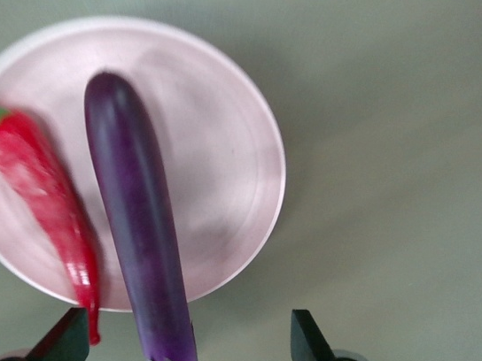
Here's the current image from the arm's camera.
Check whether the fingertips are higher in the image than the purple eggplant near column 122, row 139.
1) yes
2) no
2
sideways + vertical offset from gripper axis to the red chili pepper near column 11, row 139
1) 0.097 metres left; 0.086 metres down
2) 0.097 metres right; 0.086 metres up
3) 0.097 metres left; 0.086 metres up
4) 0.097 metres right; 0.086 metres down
3
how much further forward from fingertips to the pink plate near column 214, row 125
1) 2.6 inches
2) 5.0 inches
1
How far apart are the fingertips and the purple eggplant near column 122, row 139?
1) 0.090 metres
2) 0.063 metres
1
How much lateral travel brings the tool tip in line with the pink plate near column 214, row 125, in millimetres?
12 millimetres right
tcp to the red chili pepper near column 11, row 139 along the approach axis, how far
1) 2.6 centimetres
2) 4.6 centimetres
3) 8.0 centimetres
1
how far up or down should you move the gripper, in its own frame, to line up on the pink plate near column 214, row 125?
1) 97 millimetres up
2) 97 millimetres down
1
